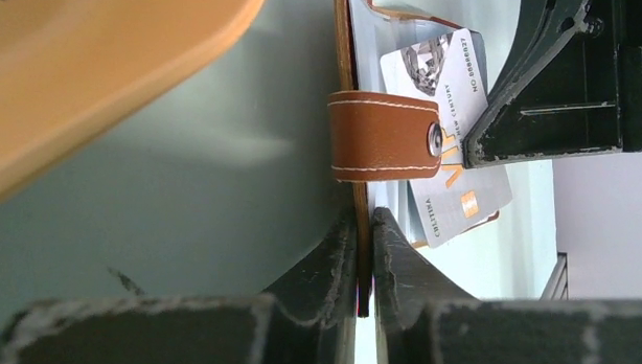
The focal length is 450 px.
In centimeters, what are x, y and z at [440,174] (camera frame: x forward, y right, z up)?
(18.8, 5.1, 0.3)

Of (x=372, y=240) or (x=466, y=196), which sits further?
(x=466, y=196)

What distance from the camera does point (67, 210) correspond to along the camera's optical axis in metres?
0.086

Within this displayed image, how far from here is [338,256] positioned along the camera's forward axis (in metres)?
0.101

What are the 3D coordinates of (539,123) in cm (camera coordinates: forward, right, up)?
(19.9, 10.2, 2.7)

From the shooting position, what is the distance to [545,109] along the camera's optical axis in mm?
199

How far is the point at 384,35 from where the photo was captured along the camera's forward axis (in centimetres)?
16.5

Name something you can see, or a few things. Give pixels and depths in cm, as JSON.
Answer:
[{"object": "grey credit card", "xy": [467, 204], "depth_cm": 19.8}]

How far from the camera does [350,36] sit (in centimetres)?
13.3

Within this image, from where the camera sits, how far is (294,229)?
13.8cm

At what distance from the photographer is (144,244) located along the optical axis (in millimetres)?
98

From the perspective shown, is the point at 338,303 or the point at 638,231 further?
the point at 638,231

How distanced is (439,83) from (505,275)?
0.225 metres

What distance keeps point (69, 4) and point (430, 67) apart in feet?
0.446

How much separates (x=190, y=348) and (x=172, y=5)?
0.175 feet

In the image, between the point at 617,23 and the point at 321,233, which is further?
the point at 617,23

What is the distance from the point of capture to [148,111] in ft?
0.327

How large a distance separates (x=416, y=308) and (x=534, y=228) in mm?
451
